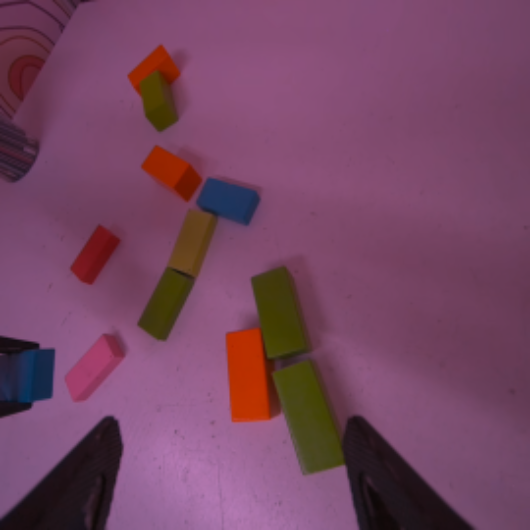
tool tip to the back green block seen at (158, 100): 360 millimeters
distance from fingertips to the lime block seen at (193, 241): 213 millimeters
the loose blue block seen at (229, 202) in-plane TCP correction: left: 9 millimeters, then up: 10 millimeters
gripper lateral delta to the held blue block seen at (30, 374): left: 133 millimeters
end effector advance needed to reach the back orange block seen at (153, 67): 380 millimeters
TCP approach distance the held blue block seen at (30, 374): 77 millimeters
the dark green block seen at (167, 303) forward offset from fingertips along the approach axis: 173 millimeters
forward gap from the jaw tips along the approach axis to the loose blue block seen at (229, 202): 221 millimeters
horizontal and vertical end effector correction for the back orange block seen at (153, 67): left: 108 millimeters, then up: 129 millimeters
